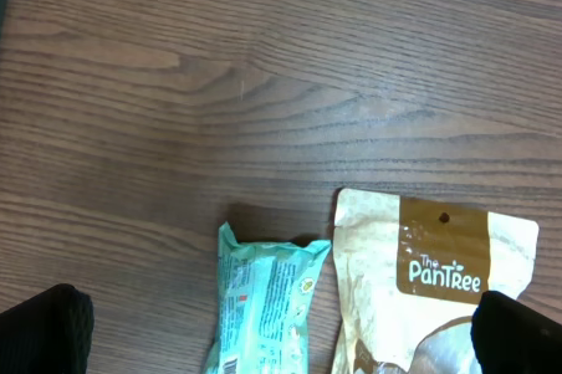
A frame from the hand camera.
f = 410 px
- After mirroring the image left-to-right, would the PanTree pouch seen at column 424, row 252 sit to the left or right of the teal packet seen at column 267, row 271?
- Left
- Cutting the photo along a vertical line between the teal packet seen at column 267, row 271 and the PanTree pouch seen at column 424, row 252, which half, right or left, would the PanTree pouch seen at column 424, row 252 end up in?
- Right
